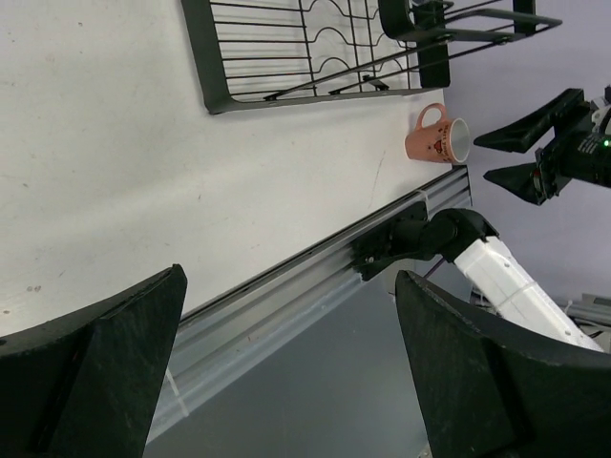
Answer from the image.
(1) the mug, width
Roughly is fine.
Solution: 0.09 m
(2) The mug or the dish rack, farther from camera?
Solution: the mug
